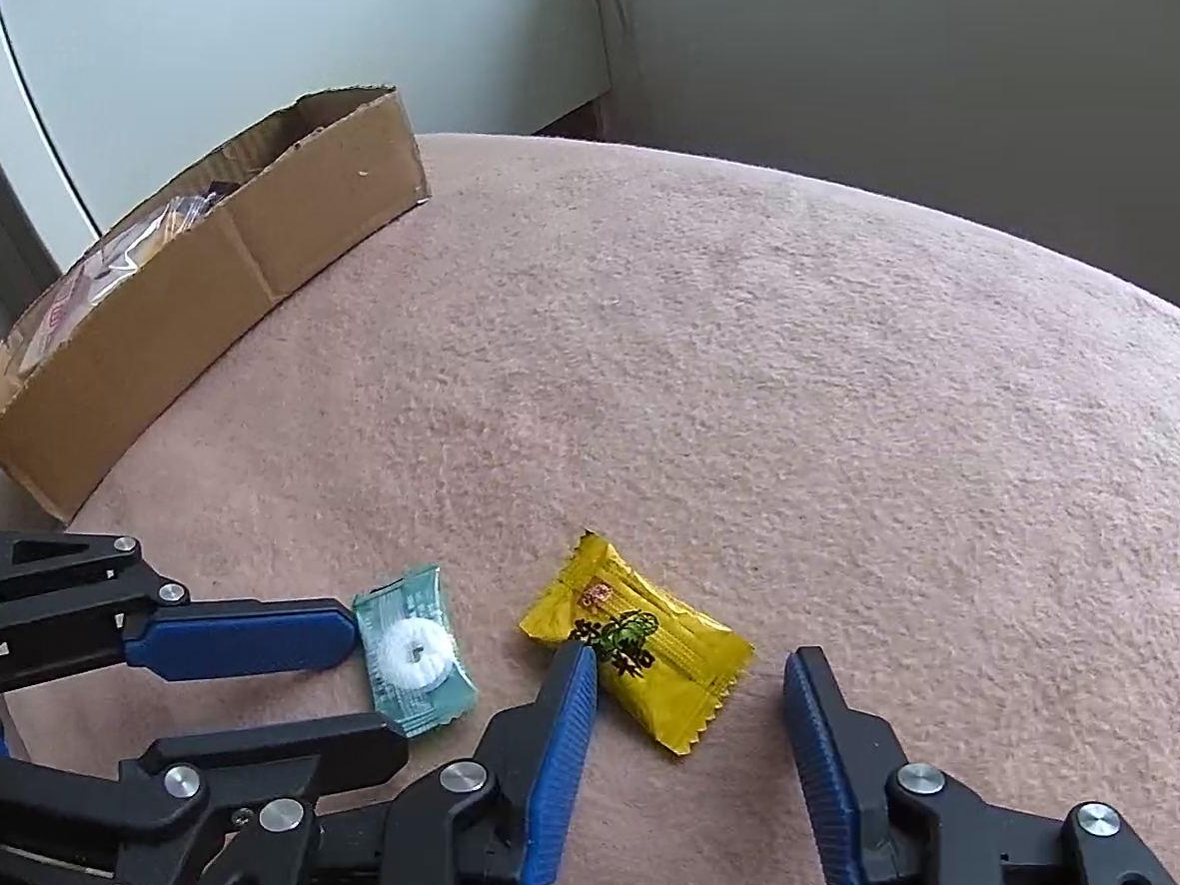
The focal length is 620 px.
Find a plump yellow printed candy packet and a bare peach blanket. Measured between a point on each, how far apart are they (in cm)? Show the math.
Plump yellow printed candy packet: pixel (670, 665), depth ≈ 12.3 cm
Bare peach blanket: pixel (1065, 534), depth ≈ 13.6 cm
Difference across the image ≈ 10.4 cm
Depth difference = 13.6 - 12.3 = 1.3 cm
Total distance = √(difference across the image² + depth difference²) = √(10.4² + 1.3²) = 10.5 cm
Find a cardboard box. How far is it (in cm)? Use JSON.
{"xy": [327, 169], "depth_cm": 20.9}
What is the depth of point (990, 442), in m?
0.154
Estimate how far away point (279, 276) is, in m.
0.220
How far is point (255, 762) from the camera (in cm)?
8.6
